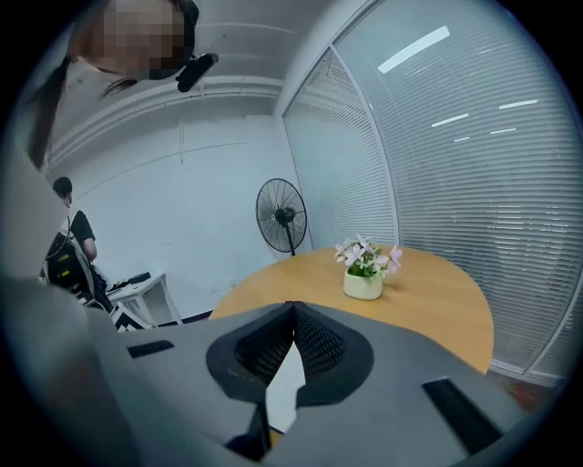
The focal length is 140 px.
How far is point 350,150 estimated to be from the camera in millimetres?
897

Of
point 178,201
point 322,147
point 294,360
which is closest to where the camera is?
point 294,360

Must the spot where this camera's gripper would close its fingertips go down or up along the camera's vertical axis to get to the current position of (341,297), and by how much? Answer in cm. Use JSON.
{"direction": "down", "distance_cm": 16.0}

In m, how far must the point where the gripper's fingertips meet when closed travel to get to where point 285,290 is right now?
0.471

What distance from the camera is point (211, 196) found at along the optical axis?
4.956ft

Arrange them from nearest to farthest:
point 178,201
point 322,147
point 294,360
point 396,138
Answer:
point 294,360, point 396,138, point 322,147, point 178,201

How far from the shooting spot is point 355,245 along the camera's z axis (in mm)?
405

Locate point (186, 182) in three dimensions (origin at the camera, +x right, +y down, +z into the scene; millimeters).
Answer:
(-1320, -618, 1386)

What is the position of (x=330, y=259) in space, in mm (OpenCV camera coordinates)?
(209, 151, 760)

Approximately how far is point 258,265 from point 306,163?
1379mm

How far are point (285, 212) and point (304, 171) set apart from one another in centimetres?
52.9

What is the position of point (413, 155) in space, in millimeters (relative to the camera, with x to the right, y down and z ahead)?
(646, -419, 543)

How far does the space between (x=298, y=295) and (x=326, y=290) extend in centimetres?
10.6

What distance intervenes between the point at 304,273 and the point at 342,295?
260 millimetres

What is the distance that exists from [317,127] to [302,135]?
0.267 meters

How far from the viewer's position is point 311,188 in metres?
1.475

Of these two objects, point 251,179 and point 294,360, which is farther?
point 251,179

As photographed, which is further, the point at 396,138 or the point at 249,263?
the point at 249,263

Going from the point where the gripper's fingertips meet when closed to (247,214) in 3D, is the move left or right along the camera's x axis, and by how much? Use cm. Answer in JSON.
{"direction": "left", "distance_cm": 57.4}

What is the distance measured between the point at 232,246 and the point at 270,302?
1.331 metres

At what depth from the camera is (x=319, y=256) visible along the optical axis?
2.768 ft

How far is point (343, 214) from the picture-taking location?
45.22 inches

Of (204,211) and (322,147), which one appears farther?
(204,211)

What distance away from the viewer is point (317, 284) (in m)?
0.534

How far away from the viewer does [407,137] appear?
528 mm

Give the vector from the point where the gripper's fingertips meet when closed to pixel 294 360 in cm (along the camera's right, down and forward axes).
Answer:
(1.0, 22.2, 12.6)

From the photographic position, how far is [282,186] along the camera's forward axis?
4.669ft
